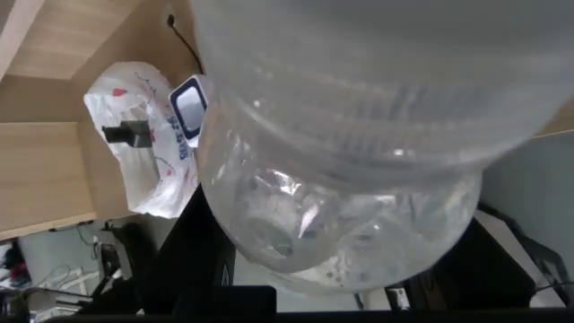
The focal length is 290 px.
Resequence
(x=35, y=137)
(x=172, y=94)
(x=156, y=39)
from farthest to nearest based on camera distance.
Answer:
(x=35, y=137) > (x=156, y=39) > (x=172, y=94)

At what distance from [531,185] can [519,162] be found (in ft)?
0.24

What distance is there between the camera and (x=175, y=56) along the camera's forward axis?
64.5cm

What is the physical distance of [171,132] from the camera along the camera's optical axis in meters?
0.56

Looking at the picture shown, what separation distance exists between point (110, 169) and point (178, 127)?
1.523 feet

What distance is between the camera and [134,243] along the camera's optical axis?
1863mm

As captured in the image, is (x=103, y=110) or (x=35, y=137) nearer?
(x=103, y=110)

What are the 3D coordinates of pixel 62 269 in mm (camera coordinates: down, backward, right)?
(1050, -2764, -2166)

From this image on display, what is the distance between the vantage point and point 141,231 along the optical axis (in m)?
2.11

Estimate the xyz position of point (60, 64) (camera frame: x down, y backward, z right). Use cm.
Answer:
(-26.8, -80.5, -63.5)

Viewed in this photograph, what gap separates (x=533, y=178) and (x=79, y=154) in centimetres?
139.9

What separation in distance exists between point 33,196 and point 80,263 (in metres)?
2.22

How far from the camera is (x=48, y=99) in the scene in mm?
865

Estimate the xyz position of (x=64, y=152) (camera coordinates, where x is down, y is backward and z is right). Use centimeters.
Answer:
(-2.2, -89.3, -69.3)

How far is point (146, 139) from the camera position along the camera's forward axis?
57.8 cm

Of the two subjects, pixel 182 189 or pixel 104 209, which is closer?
pixel 182 189

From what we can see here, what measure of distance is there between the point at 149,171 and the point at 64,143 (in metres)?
0.41

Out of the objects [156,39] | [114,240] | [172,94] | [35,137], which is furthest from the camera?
[114,240]

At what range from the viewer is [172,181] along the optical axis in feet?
1.86

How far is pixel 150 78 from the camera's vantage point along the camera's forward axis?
595mm

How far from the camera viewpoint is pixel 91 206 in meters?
0.93

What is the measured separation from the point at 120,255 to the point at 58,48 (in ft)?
4.98

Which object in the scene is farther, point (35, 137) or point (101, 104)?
point (35, 137)
